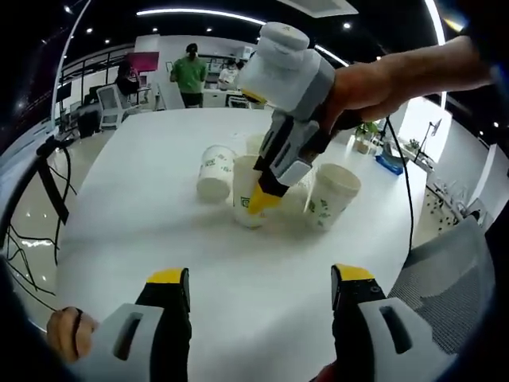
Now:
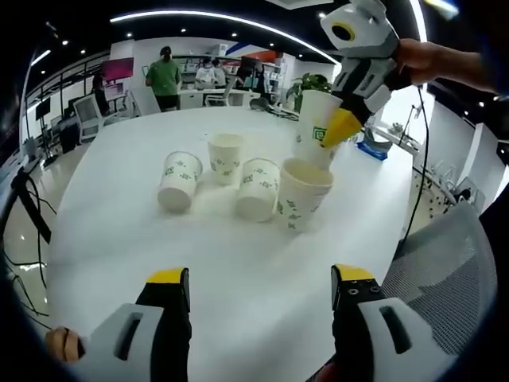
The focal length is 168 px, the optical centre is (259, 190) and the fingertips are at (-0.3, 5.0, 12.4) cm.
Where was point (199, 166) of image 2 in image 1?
[237, 161]
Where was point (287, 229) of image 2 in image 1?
[316, 227]
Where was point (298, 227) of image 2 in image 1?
[326, 225]
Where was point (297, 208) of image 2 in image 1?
[329, 207]
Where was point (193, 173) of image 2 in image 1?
[232, 167]
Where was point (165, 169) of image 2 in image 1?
[205, 160]
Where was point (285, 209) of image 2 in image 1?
[317, 208]
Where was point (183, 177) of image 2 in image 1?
[224, 169]
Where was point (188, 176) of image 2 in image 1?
[228, 169]
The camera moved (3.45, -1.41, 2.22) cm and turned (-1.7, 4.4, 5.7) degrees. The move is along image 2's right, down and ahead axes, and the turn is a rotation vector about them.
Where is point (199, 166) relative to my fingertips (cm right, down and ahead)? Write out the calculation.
Same point in image 1: (237, 161)
Lens distortion: too large to triangulate
Depth by eye ≈ 27.4 cm
Right of the camera ≈ -10.3 cm
Down from the camera ≈ -4.1 cm
From the fingertips = (right, down, depth) − fingertips = (-10.3, -4.1, 27.4) − (-0.3, 5.0, 12.4) = (-10.0, -9.1, 15.0) cm
Between the fingers? no
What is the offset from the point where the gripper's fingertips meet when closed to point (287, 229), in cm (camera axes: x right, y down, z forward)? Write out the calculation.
Same point in image 1: (316, 227)
Lens distortion: too large to triangulate
Depth by eye ≈ 24.2 cm
Right of the camera ≈ 4.2 cm
Down from the camera ≈ 5.8 cm
From the fingertips = (right, down, depth) − fingertips = (4.2, 5.8, 24.2) − (-0.3, 5.0, 12.4) = (4.5, 0.8, 11.8) cm
Between the fingers? no
